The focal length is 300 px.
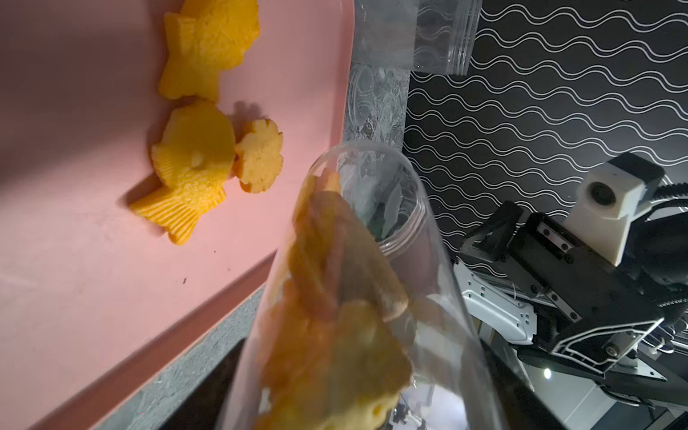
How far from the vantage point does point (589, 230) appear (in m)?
0.257

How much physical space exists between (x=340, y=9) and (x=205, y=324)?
24.6 centimetres

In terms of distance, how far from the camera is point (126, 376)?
14.9cm

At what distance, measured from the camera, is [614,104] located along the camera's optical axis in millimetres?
505

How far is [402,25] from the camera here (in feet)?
0.889

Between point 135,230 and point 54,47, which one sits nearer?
point 54,47

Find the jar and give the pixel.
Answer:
(433, 260)

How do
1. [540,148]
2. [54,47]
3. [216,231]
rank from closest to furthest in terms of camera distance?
1. [54,47]
2. [216,231]
3. [540,148]

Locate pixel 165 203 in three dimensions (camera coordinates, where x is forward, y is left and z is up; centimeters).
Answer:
(13.4, 7.6, 0.5)

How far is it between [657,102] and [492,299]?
458 millimetres

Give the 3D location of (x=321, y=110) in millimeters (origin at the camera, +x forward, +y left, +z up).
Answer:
(260, 19, 87)

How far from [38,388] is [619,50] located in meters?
0.758

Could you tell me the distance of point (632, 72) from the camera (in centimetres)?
47.4

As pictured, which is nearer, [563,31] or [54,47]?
[54,47]

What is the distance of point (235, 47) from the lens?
13.7cm

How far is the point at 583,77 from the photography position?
0.506m

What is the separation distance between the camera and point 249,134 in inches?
6.65

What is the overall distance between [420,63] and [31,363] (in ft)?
1.005
